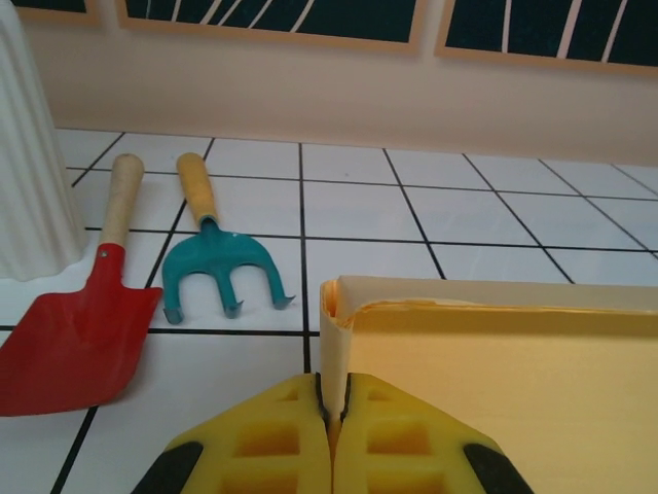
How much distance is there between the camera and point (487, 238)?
342 millimetres

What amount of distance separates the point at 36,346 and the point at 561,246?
374mm

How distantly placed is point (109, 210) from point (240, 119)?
0.844ft

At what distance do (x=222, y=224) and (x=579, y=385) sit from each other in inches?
10.43

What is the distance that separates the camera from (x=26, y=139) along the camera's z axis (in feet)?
0.696

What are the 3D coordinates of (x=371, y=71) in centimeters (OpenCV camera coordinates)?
(5.2, -20.8, 47.4)

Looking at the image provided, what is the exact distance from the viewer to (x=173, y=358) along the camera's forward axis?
0.213m

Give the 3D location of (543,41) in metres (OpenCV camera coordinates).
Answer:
(0.251, -0.241, 0.468)

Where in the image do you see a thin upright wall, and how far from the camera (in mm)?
[335, 341], 73 mm

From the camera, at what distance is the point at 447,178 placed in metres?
0.434

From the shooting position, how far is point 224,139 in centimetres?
46.9

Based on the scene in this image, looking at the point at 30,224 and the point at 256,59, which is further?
the point at 256,59

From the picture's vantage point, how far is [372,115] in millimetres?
500

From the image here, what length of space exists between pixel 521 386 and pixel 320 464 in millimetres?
80

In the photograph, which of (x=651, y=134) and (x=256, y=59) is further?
(x=651, y=134)

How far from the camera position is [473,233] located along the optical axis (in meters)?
0.346

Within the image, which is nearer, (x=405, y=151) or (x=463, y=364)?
(x=463, y=364)

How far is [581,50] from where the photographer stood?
18.75 inches
